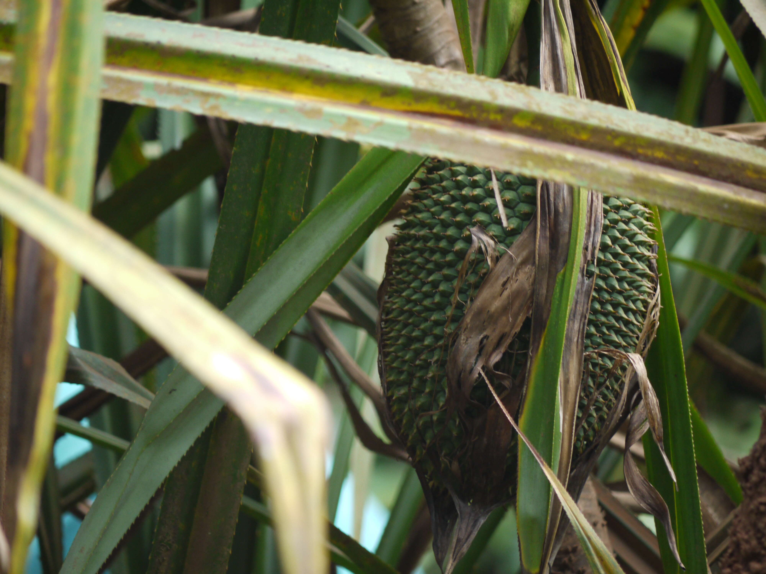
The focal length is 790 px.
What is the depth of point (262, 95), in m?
0.300
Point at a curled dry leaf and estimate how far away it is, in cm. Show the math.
Location: (493, 318)
Edge pixels: (454, 400), (535, 223)
Apparent span = sqrt((535 - 454)^2 + (400 - 223)^2) = 195 px
True span: about 10.5 cm
Distance from the camera = focal length * true span / apparent span = 790 * 10.5 / 195 = 42.5 cm
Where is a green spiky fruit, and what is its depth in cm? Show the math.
Location: (441, 314)
Edge pixels: (423, 479), (533, 182)
Apparent span = sqrt((533 - 423)^2 + (479 - 182)^2) = 317 px
True span: about 18.4 cm
Distance from the camera = focal length * true span / apparent span = 790 * 18.4 / 317 = 45.9 cm
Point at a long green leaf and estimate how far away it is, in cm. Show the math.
Location: (160, 184)
Edge pixels: (106, 224), (214, 146)
Apparent span = sqrt((214 - 106)^2 + (224 - 146)^2) = 133 px
True span: about 11.6 cm
Distance from the camera = focal length * true span / apparent span = 790 * 11.6 / 133 = 68.9 cm
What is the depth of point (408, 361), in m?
0.462
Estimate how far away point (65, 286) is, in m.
0.229
